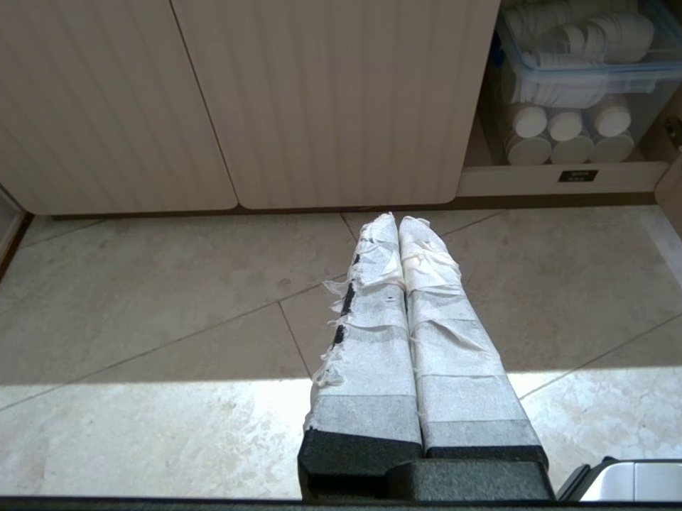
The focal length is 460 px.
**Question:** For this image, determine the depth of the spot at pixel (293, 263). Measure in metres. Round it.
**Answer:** Around 0.91 metres

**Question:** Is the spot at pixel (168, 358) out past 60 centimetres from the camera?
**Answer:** Yes

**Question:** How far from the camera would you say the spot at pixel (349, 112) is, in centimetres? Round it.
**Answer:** Around 74 centimetres

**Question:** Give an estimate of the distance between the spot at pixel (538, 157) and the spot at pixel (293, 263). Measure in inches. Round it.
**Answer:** Around 21 inches

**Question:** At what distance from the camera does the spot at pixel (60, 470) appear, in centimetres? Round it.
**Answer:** Around 71 centimetres

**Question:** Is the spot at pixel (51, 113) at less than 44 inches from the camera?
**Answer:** Yes

